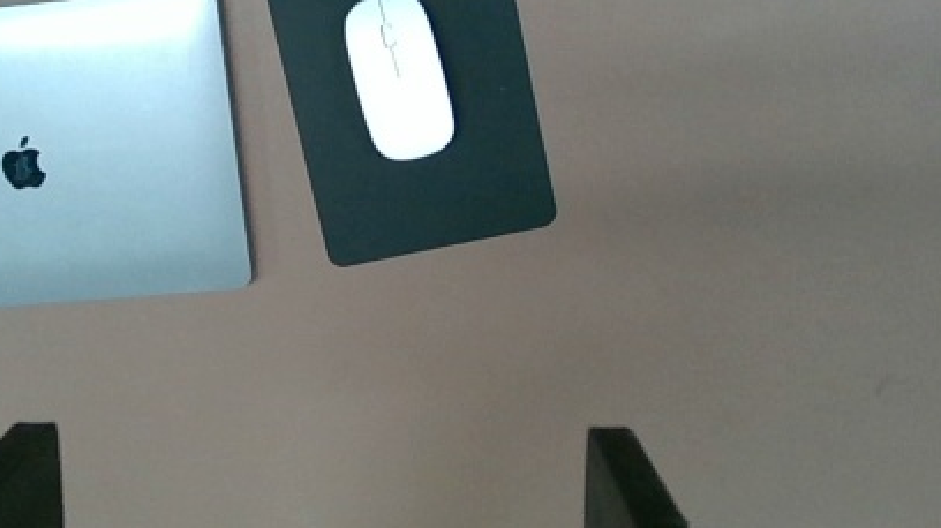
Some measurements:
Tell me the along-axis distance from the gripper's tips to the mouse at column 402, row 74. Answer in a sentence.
To be level with the mouse at column 402, row 74, the gripper must still advance 43.6 cm.
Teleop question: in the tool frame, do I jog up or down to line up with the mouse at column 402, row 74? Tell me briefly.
Shift up.
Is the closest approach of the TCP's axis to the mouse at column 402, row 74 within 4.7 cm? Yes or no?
No.
